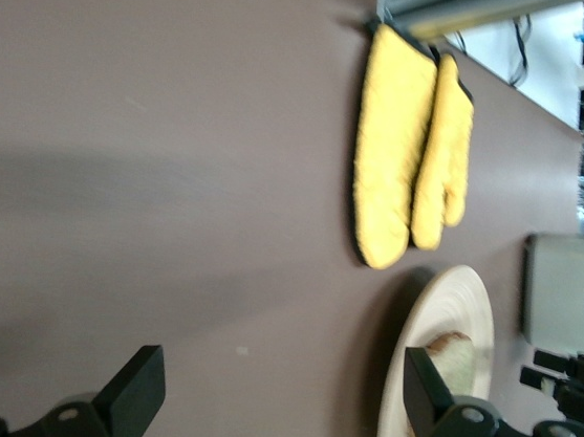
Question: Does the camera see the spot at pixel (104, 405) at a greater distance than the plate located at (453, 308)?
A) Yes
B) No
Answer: B

